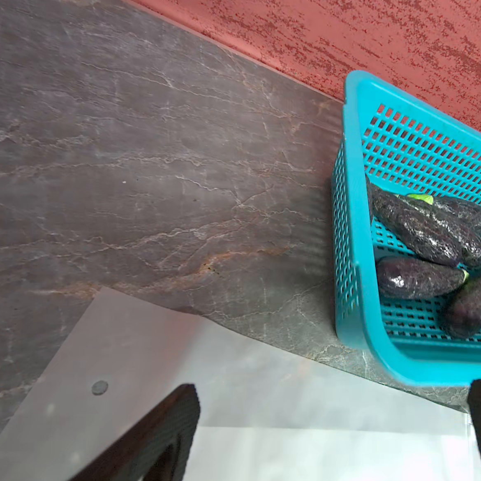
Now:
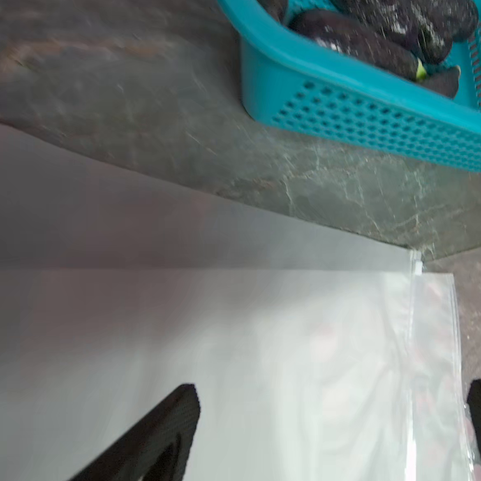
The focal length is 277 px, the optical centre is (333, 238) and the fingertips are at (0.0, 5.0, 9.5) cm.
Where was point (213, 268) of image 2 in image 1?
[311, 428]
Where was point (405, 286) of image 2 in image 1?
[462, 450]
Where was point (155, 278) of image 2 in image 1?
[271, 437]
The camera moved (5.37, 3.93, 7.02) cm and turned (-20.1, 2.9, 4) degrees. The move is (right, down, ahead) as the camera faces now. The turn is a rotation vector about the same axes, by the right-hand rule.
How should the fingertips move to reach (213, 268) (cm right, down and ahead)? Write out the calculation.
Same point in image 1: (311, 428)
Lens distortion: small
Corrected for the turn = (311, 428) rotated by (20.1, -2.9, -4) degrees = (309, 311)
Shift in x = 309 - 213 = 96 px
Pixels from centre = 309 - 333 = -24 px
Depth = (focal length * move right - pixels from centre * move ahead) / shift = (277 * 5.37 - (-24) * 7.02) / 96 = (1487.49 - (-168.48)) / 96 = 1655.97 / 96 = 17.2 cm
Right of the camera: about -7.5 cm
Down from the camera: about 1.7 cm
Offset = (right, down, depth) - fingertips = (-7.5, 1.7, 17.2) - (0.0, 5.0, 9.5) = (-7.5, -3.3, 7.7) cm
If I closed now, would that point be between the fingertips? no
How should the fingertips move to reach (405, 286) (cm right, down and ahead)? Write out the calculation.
Same point in image 1: (462, 450)
Lens distortion: small, but non-square pixels can throw off triangulation
Estimated depth: about 25.4 cm
Right of the camera: about 6.6 cm
Down from the camera: about 4.1 cm
Offset = (right, down, depth) - fingertips = (6.6, 4.1, 25.4) - (0.0, 5.0, 9.5) = (6.6, -0.9, 15.9) cm
If I closed now, would that point be between the fingertips? no
